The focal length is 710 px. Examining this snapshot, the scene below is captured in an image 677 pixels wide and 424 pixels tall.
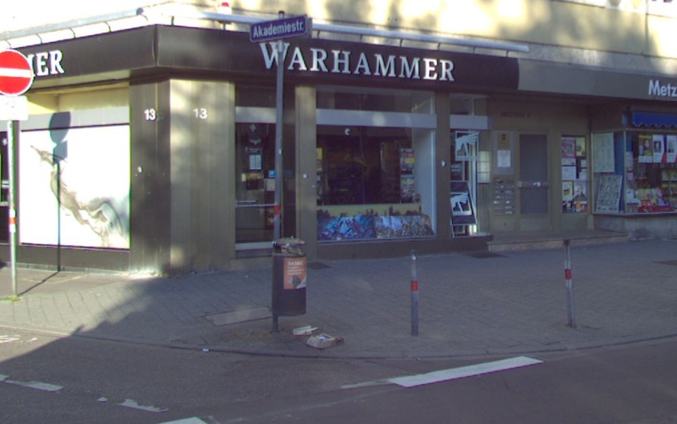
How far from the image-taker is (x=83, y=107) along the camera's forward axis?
1283 cm

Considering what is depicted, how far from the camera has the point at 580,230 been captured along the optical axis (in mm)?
15763

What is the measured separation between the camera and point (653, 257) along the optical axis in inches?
512

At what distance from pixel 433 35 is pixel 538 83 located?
2264 mm

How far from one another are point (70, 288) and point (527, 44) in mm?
9209

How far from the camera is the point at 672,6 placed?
624 inches

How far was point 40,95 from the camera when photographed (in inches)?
501

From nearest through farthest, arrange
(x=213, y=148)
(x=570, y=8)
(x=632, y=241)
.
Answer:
(x=213, y=148)
(x=570, y=8)
(x=632, y=241)

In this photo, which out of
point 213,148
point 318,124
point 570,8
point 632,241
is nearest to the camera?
point 213,148

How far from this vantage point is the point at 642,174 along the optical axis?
16.6m

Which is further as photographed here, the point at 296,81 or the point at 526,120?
the point at 526,120

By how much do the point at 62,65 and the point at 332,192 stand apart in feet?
18.3

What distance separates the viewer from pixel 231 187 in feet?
36.6

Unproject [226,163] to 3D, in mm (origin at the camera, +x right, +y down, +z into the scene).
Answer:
(-1729, -741, 11130)

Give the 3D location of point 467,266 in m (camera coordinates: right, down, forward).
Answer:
(2.16, 0.89, 11.84)

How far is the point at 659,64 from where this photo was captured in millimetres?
15330

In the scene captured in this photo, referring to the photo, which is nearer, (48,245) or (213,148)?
(213,148)

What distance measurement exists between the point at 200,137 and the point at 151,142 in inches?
28.7

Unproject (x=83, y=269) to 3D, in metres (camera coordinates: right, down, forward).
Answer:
(-4.09, 0.89, 11.78)

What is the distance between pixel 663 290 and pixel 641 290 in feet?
1.03

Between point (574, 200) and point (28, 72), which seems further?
point (574, 200)

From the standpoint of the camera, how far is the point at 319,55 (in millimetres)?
11108

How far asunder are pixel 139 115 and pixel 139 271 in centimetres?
232
